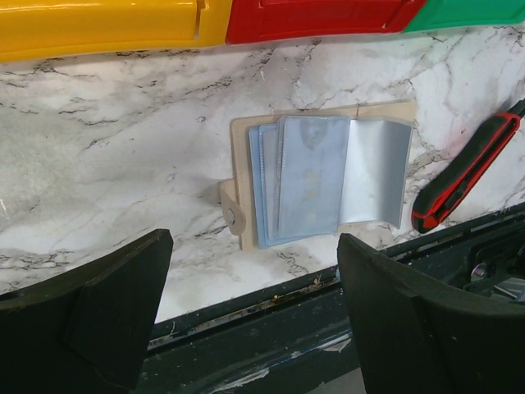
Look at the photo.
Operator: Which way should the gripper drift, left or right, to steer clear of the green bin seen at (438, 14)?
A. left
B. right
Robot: A.
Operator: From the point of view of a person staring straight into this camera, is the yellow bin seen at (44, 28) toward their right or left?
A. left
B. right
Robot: B.
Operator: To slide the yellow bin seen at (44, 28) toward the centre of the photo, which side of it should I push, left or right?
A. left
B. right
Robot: A.
